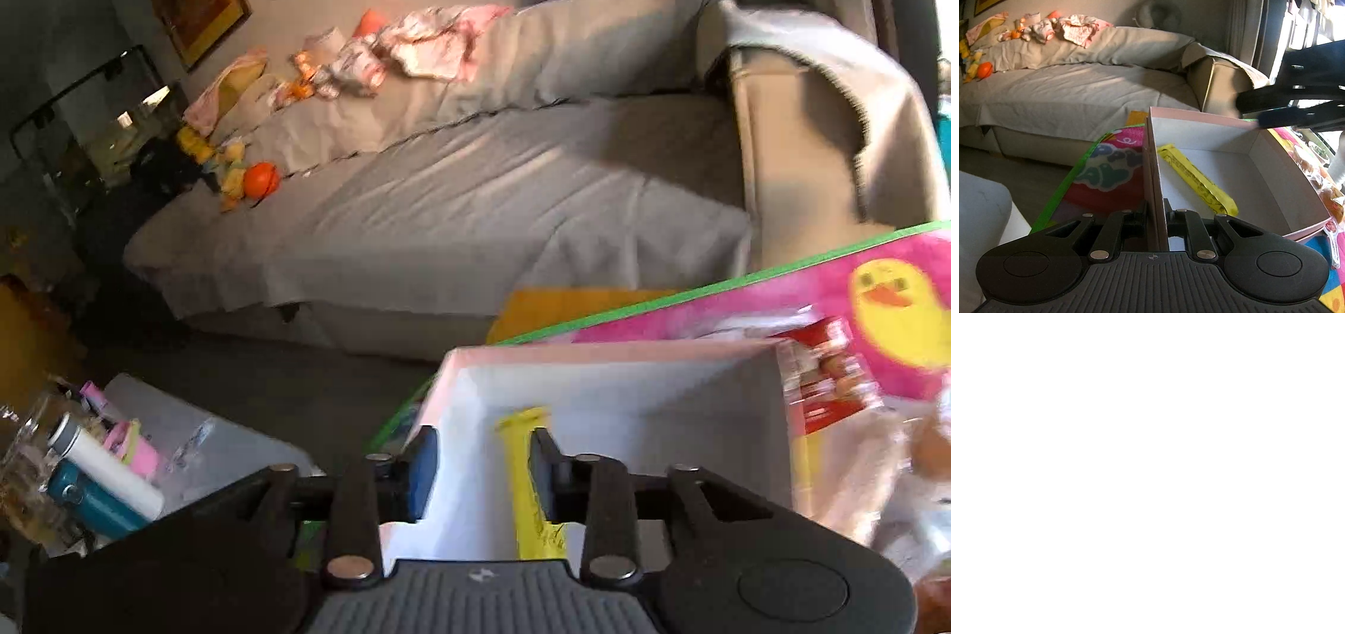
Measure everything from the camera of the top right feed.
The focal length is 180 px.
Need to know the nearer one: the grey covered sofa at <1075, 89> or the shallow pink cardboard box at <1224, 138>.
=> the shallow pink cardboard box
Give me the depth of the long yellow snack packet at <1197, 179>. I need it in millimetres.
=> 207 mm
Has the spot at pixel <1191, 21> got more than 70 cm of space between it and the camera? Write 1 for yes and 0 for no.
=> 1
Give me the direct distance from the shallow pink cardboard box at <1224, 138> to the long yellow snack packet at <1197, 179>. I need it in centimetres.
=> 9.1 cm
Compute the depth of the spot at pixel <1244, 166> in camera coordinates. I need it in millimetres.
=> 251 mm
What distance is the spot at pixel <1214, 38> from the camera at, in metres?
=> 0.968 m
